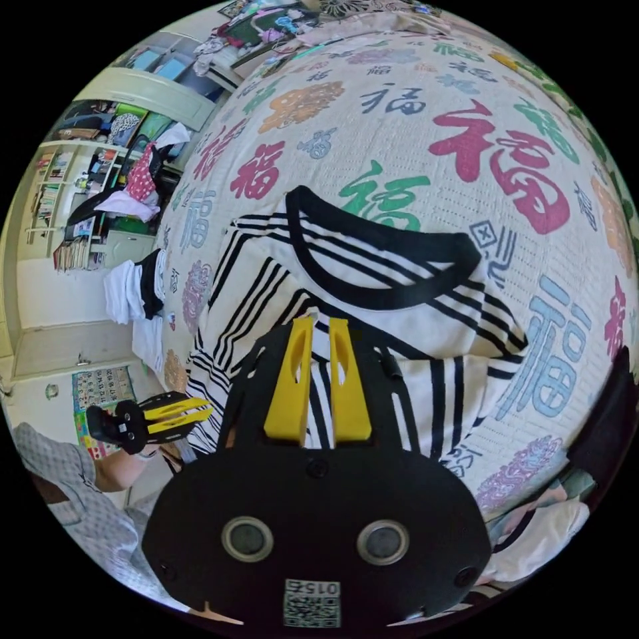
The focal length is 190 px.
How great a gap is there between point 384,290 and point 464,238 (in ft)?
0.296

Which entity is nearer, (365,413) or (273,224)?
(365,413)

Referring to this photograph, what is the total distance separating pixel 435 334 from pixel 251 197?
321 millimetres

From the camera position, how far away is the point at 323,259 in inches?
7.59

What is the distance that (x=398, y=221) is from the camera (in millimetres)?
154

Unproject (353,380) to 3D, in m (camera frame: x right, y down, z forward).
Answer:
(0.014, 0.023, 0.077)

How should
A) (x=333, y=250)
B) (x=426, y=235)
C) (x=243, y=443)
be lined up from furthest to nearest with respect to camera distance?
(x=333, y=250)
(x=426, y=235)
(x=243, y=443)

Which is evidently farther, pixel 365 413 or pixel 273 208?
pixel 273 208

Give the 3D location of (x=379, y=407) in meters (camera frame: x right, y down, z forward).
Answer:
(0.022, 0.031, 0.067)

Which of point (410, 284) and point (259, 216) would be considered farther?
point (259, 216)

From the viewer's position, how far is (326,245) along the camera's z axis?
0.628ft

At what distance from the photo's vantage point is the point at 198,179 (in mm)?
351

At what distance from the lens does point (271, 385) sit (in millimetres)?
75

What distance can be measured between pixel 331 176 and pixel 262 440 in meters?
0.255

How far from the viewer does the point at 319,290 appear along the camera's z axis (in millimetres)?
197

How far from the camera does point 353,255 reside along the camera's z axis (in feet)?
0.585

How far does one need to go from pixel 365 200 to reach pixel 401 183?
0.043 meters

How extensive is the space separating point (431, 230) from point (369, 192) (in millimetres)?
77

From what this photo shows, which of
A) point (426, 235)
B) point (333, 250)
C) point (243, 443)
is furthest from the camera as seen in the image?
point (333, 250)

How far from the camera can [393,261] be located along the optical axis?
16.0 centimetres

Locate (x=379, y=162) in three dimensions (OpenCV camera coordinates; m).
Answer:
(0.064, -0.180, 0.156)

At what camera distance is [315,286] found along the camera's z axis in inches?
7.85

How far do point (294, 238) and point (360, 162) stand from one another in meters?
0.123
